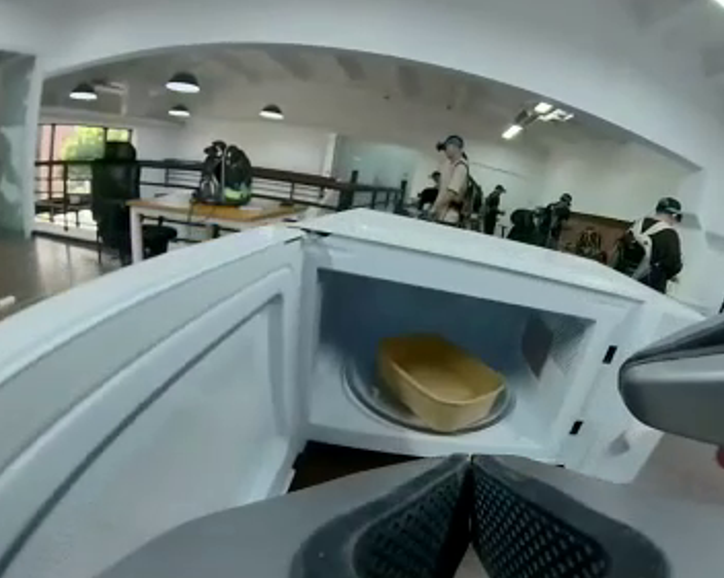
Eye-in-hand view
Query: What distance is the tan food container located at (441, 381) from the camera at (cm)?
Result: 40 cm.
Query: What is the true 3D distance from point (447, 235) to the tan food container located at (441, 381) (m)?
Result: 0.20 m.
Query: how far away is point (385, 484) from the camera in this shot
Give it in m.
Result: 0.08 m.
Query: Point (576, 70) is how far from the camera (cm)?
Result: 192 cm.
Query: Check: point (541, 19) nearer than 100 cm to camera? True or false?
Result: False.
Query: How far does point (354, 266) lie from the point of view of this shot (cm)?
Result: 27 cm.
